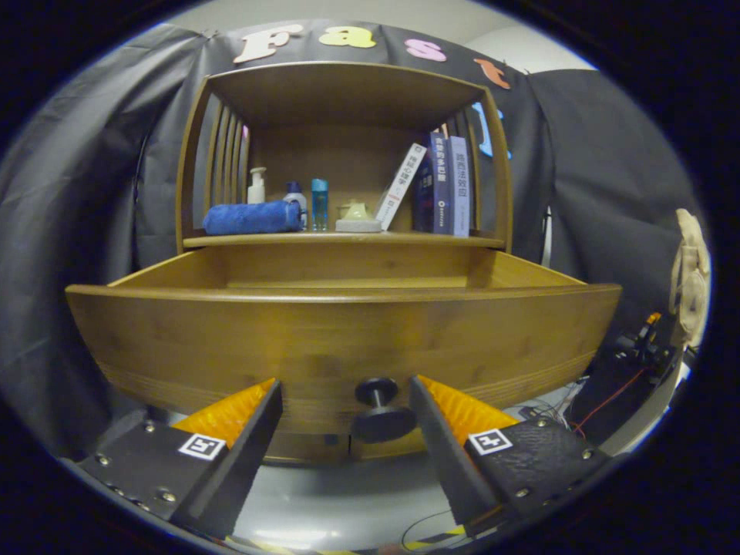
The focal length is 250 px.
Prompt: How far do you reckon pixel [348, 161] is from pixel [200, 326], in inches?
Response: Measured point to point, pixel [348, 161] and pixel [200, 326] are 26.1 in apart.

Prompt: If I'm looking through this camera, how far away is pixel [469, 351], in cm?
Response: Pixel [469, 351] sits 14.7 cm from the camera.

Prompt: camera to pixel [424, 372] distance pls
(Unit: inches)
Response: In this image, the depth of pixel [424, 372] is roughly 5.8 in.

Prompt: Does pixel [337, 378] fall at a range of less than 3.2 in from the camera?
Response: No.

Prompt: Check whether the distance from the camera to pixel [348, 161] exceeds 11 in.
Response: Yes.

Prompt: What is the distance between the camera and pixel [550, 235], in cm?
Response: The distance between the lens and pixel [550, 235] is 96.8 cm.

